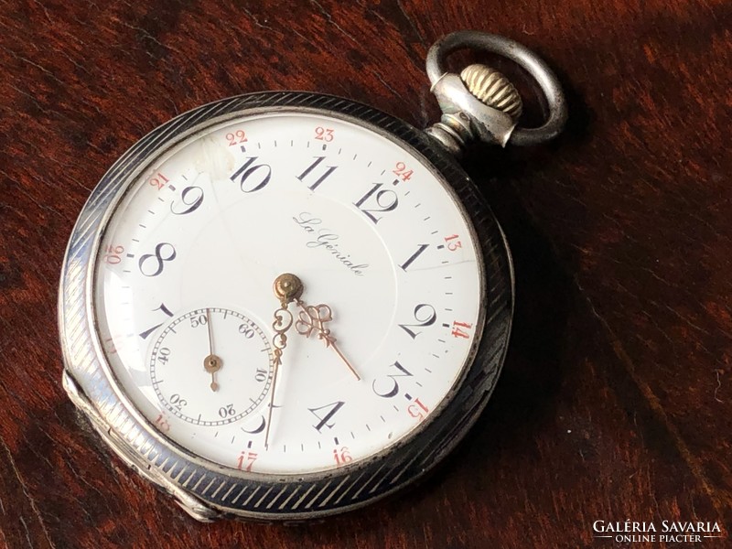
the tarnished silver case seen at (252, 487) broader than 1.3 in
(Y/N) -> Y
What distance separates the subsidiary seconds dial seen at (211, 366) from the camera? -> 5.5 in
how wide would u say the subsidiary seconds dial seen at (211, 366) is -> 0.5 in
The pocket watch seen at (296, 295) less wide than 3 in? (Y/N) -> Y
